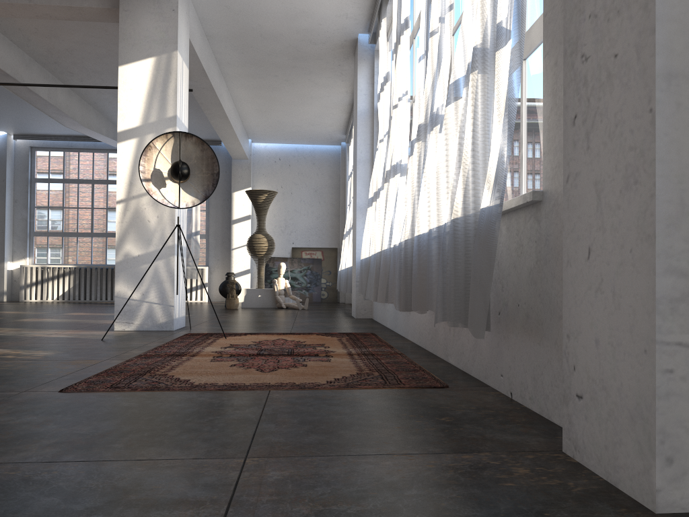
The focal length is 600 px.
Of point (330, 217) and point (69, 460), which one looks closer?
point (69, 460)

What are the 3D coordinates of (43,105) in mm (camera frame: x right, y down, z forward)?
(-5563, -2829, 10148)

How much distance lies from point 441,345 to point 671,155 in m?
2.78

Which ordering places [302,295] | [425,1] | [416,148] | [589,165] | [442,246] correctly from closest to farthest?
[589,165], [442,246], [416,148], [425,1], [302,295]

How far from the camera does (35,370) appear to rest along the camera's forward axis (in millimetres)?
3322

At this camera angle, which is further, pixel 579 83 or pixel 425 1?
pixel 425 1

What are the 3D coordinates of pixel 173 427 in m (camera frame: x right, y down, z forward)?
(-0.67, 0.54, 2.05)

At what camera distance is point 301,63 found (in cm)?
945

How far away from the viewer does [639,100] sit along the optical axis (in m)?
1.39

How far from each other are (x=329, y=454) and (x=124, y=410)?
1.02 m

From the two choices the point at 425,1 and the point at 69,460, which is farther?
the point at 425,1

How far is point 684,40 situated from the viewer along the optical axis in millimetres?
1340

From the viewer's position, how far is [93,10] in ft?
20.7

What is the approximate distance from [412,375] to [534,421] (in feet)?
3.60

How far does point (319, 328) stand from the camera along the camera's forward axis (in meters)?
6.55

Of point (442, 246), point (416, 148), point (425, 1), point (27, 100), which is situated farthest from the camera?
point (27, 100)

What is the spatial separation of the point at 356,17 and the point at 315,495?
744 centimetres

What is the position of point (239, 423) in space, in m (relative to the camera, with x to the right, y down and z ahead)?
(-0.47, 0.54, 2.12)

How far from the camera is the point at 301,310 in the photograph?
414 inches

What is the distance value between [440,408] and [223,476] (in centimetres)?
108

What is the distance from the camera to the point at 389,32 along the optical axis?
7647 millimetres

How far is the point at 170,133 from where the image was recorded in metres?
5.58

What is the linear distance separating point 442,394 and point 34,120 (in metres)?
13.3
